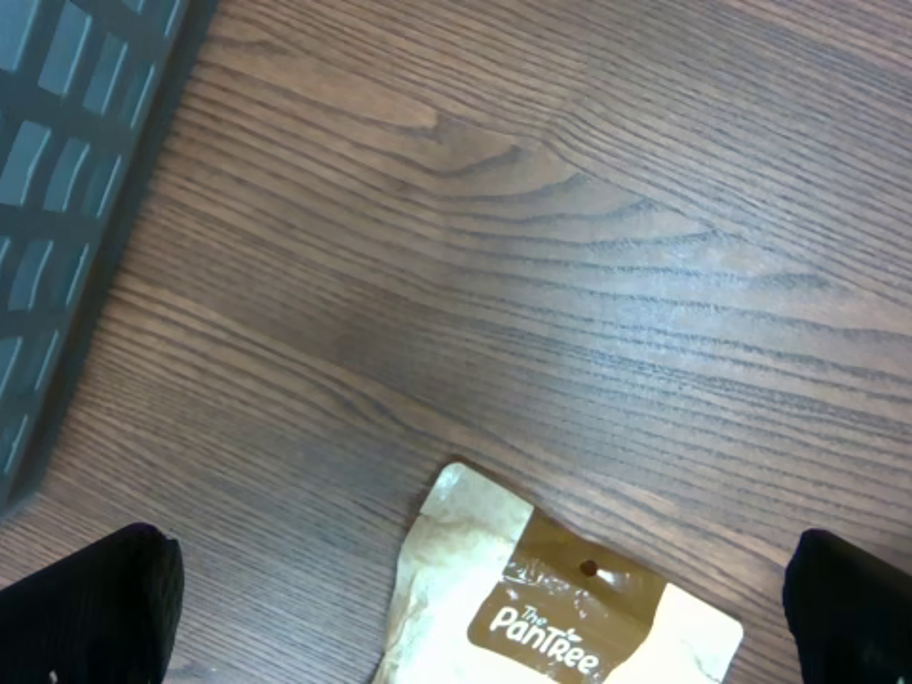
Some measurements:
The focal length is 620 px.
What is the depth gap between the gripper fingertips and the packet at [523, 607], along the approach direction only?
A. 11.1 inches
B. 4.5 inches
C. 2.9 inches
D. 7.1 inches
B.
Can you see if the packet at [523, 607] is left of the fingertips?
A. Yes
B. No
B.
